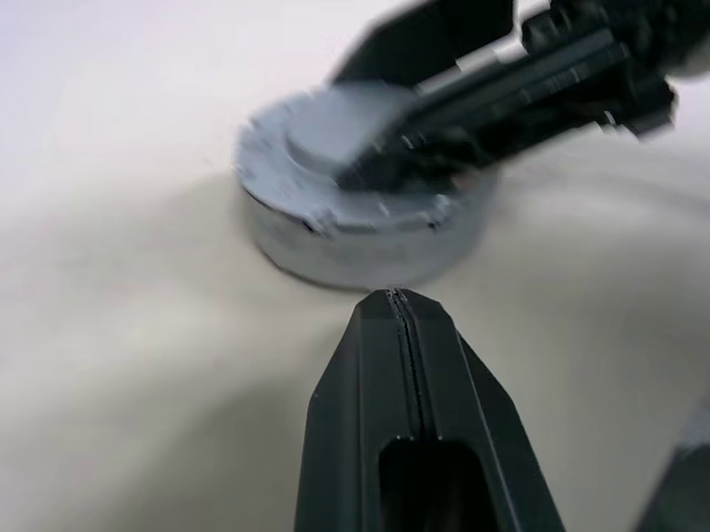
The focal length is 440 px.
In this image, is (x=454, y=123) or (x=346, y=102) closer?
(x=454, y=123)

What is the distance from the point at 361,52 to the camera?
0.160 metres

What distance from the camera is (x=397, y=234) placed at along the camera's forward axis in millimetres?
121

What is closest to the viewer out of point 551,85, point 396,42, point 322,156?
point 551,85

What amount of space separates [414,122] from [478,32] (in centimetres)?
7.1

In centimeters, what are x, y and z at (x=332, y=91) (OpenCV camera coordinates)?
(-0.8, -6.4, 15.7)

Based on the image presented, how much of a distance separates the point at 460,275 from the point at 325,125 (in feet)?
0.216

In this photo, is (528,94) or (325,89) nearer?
(528,94)

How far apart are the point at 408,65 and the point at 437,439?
14.1 cm

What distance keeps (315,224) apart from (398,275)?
32mm

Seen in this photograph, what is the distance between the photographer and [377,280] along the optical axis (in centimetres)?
13.5

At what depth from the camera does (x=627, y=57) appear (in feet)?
0.336

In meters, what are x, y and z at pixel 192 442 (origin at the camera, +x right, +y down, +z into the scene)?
(-0.036, 0.039, 0.096)

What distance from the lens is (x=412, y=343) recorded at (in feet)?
0.227

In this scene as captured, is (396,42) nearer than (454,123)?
No

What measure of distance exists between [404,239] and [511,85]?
0.154 feet

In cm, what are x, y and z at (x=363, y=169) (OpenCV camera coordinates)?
(0.2, -2.6, 11.6)

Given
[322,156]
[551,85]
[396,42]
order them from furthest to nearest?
[396,42]
[322,156]
[551,85]

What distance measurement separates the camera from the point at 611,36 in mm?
103

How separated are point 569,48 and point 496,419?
0.092 meters

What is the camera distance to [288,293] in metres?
0.138

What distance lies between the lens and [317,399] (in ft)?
0.219

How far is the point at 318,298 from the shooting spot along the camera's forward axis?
137mm
